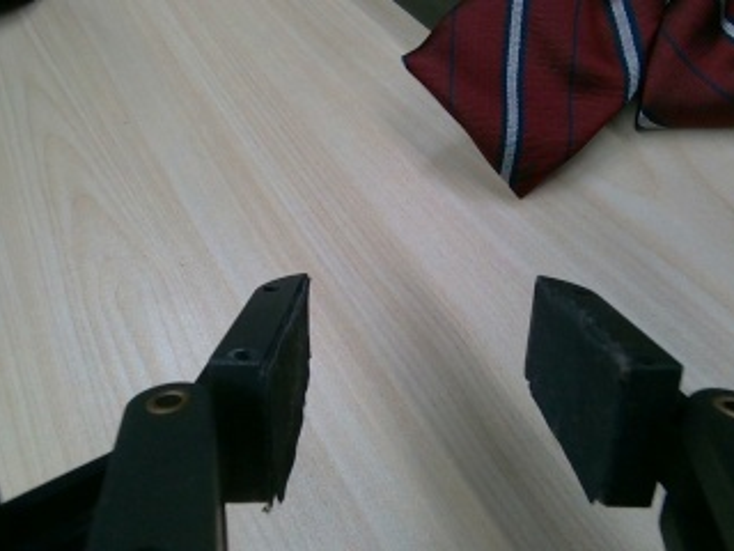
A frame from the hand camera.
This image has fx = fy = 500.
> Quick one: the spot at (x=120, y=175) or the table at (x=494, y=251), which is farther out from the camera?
The spot at (x=120, y=175) is farther.
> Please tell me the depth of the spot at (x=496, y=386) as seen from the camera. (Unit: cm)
14.8 cm.
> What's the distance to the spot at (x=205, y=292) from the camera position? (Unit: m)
Looks like 0.179 m.
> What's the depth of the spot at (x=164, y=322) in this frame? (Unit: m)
The spot at (x=164, y=322) sits about 0.178 m away.
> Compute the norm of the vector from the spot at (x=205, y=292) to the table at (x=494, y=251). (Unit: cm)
approx 10.2 cm
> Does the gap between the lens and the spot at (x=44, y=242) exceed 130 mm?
yes
